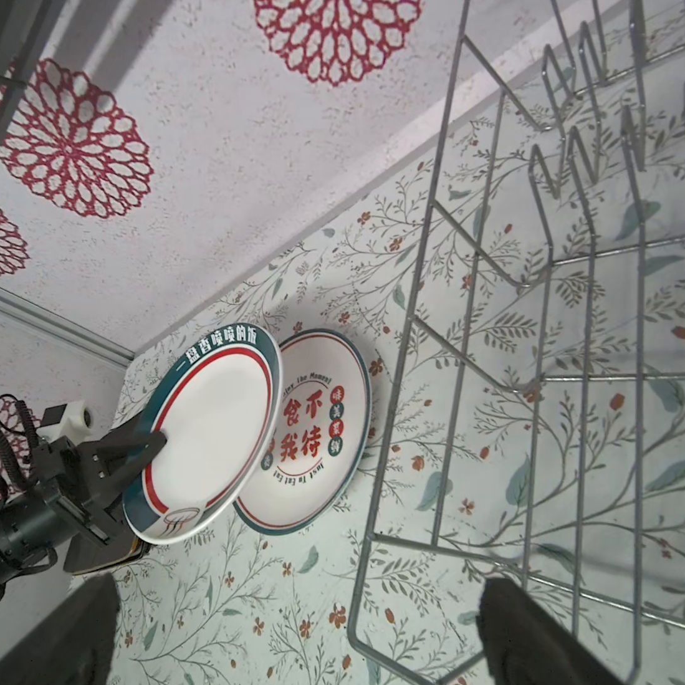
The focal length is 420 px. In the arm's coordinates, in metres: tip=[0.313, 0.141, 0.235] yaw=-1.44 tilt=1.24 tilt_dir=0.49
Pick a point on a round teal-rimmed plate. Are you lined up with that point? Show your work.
Round teal-rimmed plate: pixel (212, 427)
Going straight down, the gripper lands at: (590, 648)
Offset right in the picture ≈ -0.241 m
Offset up in the picture ≈ 0.177 m
Picture right, in the arm's axes = (cos(yaw), sin(yaw)) = (cos(-1.44), sin(-1.44)) = (0.130, -0.991)
Picture up, in the arm's axes = (-sin(yaw), cos(yaw)) = (0.991, 0.130)
Move = offset right · picture right + offset up · picture up = -0.241 · (0.130, -0.991) + 0.177 · (0.991, 0.130) = (0.144, 0.262) m
Target = tip + move = (0.313, 0.141) + (0.144, 0.262) = (0.457, 0.403) m
Distance to move = √(0.144² + 0.262²) = 0.299 m
Lined up (within 0.02 m)? 0.299 ≥ 0.02, so no
